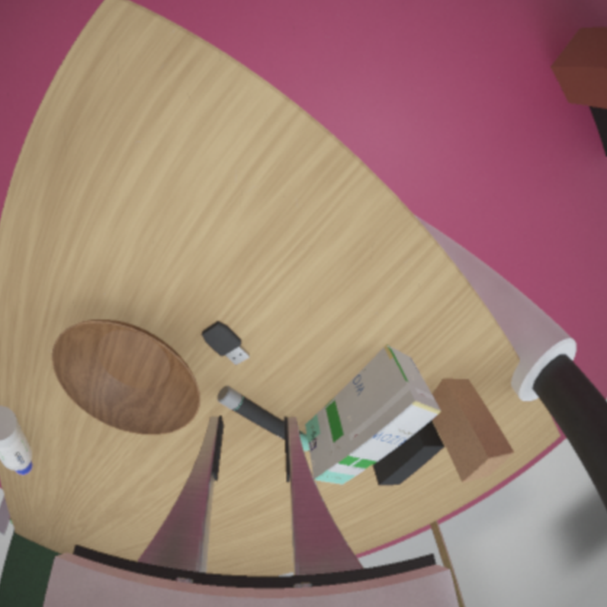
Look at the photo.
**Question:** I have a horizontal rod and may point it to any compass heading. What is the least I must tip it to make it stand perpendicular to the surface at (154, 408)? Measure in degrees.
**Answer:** Approximately 47 degrees

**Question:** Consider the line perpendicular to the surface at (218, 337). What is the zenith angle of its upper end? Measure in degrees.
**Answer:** Approximately 3 degrees

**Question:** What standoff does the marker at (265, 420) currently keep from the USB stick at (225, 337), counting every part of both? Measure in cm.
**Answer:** Approximately 2.4 cm

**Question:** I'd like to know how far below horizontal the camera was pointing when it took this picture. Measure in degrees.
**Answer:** Approximately 57 degrees

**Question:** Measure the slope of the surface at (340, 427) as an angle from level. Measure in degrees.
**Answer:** Approximately 90 degrees

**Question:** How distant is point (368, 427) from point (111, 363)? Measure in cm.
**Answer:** Approximately 18.9 cm

